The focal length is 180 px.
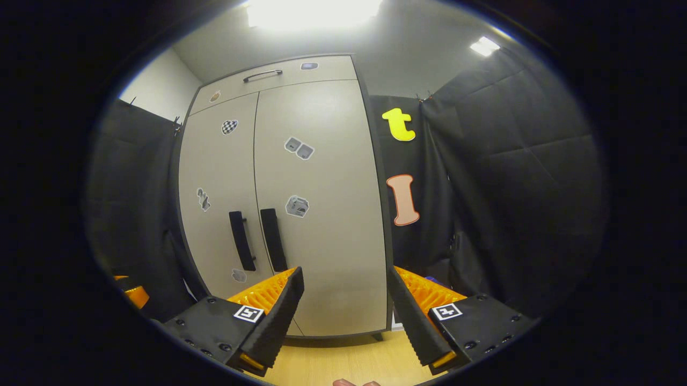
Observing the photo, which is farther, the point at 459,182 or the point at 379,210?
the point at 459,182

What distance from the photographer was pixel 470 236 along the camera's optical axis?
759mm

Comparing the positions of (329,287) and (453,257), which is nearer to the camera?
(329,287)

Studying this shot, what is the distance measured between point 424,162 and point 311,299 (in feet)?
3.224

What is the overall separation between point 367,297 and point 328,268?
128 mm

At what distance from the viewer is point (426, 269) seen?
0.918m

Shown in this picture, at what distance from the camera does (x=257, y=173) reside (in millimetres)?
316

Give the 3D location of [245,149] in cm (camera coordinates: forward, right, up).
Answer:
(31.4, -21.5, 11.5)

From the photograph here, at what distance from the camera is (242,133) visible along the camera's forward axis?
12.36 inches

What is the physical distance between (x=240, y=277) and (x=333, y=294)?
225 millimetres

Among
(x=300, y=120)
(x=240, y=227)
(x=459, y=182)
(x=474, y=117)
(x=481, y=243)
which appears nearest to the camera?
(x=240, y=227)

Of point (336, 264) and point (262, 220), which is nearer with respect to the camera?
point (262, 220)

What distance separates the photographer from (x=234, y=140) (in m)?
0.312

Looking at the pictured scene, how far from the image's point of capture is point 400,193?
0.908 meters

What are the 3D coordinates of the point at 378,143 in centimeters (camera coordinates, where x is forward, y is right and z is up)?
(32.6, 6.6, 12.0)

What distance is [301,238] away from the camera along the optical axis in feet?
1.055

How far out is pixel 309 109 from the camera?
12.72 inches

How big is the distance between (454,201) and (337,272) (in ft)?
2.830

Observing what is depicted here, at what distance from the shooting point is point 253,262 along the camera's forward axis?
0.942 feet

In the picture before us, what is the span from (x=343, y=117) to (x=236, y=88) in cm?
33.5

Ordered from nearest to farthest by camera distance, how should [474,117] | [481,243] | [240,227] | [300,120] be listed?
[240,227] < [300,120] < [474,117] < [481,243]

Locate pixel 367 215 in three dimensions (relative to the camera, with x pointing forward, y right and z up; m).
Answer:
(0.326, 0.043, -0.042)

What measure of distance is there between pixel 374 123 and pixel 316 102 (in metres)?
0.138
